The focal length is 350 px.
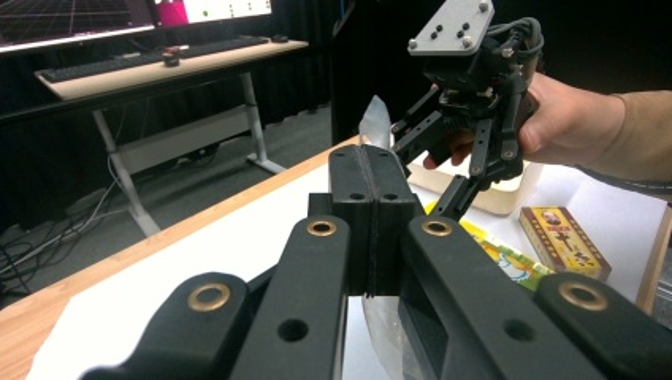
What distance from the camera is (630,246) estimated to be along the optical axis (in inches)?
17.58

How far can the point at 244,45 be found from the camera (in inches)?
63.57

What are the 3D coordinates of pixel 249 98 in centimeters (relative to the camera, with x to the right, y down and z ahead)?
(-48.8, -51.9, 194.5)

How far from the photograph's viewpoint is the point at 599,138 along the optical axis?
0.27 meters

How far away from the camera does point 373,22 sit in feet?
4.73

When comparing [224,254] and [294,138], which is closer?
[224,254]

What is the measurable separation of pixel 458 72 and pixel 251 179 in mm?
1884

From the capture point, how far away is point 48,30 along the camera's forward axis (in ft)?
4.27

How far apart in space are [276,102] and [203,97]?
640 mm

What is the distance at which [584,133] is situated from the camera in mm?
267

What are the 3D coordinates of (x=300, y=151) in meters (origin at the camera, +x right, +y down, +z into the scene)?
(-0.237, -0.263, 2.305)

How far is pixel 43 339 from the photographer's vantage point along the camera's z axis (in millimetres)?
395

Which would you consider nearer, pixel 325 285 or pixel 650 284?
pixel 325 285

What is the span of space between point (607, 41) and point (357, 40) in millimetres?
1015

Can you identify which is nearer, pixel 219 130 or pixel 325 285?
pixel 325 285

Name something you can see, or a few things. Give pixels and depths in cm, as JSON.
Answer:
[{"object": "small yellow box", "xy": [565, 241], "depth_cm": 42.8}]

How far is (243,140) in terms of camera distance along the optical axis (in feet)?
8.36

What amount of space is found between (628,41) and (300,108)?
234.8 centimetres
